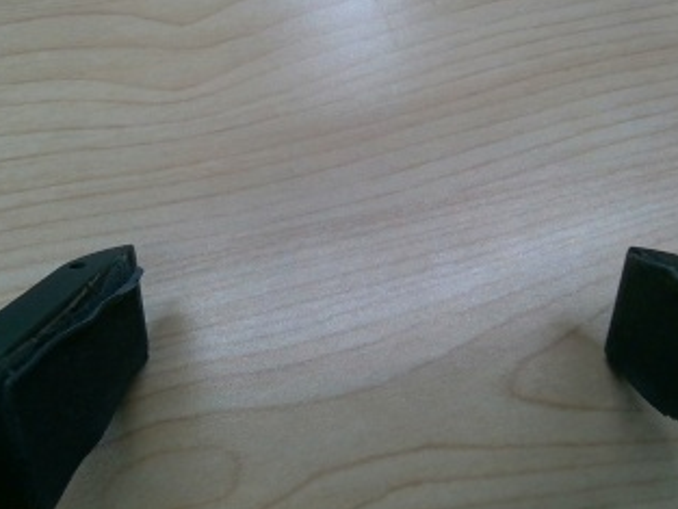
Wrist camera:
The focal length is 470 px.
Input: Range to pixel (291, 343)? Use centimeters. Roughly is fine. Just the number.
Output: 10
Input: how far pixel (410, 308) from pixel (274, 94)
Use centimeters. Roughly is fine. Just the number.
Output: 7
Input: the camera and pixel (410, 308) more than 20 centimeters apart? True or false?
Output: False.
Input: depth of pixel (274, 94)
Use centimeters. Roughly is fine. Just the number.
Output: 13
